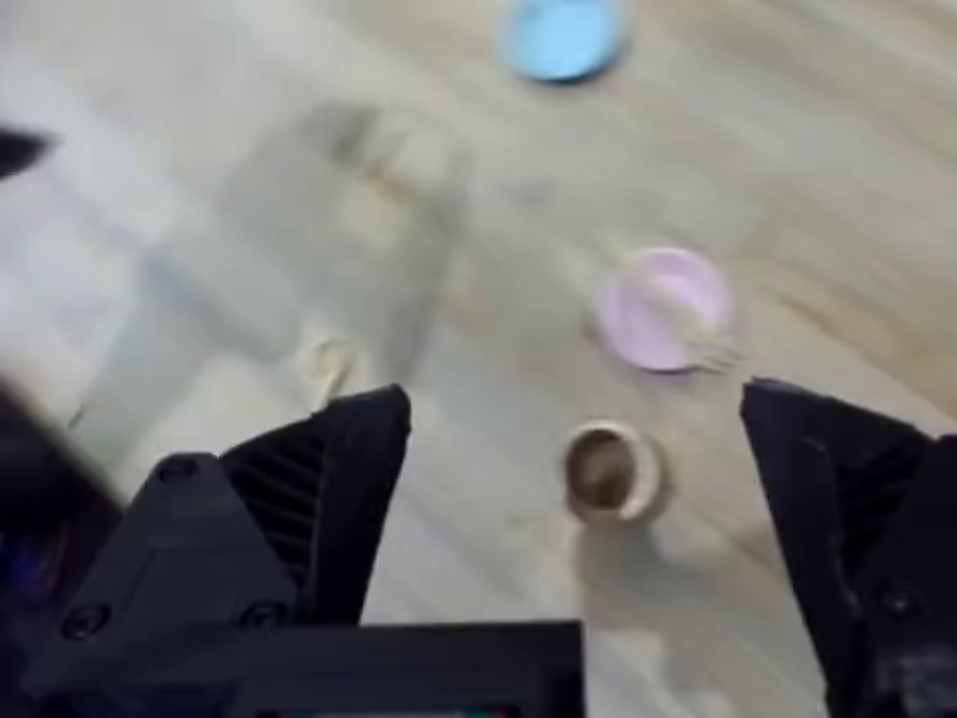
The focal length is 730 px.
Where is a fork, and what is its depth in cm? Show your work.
Pixel: (698, 344)
Endpoints: (647, 273), (724, 369)
Apparent span = √((724 − 647)² + (369 − 273)²) = 123 px
True span ≈ 7.8 cm
Depth = focal length × true span ÷ apparent span = 730 × 7.8 ÷ 123 = 46.3 cm
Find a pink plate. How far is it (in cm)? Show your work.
Pixel: (646, 316)
Endpoints: (619, 355), (711, 263)
Apparent span = √((711 − 619)² + (355 − 263)²) = 130 px
True span ≈ 8.1 cm
Depth = focal length × true span ÷ apparent span = 730 × 8.1 ÷ 130 = 45.5 cm
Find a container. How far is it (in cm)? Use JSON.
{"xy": [609, 473], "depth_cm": 40.3}
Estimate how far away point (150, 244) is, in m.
0.552
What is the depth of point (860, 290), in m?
0.445
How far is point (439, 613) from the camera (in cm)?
45.3
